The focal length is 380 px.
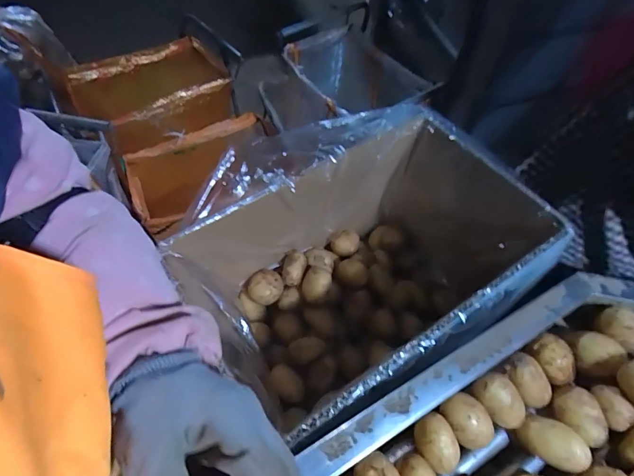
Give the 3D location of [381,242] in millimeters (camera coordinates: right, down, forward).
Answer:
(115, 7, 698)

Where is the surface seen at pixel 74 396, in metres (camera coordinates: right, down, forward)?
(-0.116, 0.076, 0.175)

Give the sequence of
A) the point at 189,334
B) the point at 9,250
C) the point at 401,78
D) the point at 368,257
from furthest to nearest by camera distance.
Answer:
the point at 401,78 > the point at 368,257 > the point at 189,334 > the point at 9,250

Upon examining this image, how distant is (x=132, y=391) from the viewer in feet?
0.711

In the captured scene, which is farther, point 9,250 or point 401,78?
point 401,78

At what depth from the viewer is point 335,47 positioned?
0.897 metres

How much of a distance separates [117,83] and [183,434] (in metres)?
1.208

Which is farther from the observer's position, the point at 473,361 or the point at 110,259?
the point at 473,361

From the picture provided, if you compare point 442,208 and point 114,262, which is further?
point 442,208

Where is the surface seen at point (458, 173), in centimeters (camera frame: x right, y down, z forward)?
(18.8, -8.6, 52.2)

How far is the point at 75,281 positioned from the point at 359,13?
895 millimetres

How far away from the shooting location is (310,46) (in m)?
0.880

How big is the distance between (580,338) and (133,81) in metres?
1.207

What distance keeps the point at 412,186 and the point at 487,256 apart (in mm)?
159

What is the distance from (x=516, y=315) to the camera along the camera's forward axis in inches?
14.67

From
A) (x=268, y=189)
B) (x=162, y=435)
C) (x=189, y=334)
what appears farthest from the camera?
(x=268, y=189)

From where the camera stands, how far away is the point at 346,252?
641 millimetres

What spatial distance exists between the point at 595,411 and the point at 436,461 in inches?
5.94

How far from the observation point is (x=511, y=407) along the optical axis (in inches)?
13.37

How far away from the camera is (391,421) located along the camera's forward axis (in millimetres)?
306

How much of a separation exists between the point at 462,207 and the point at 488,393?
287mm

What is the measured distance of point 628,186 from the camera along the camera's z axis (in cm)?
53.8

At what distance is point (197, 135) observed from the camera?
719mm
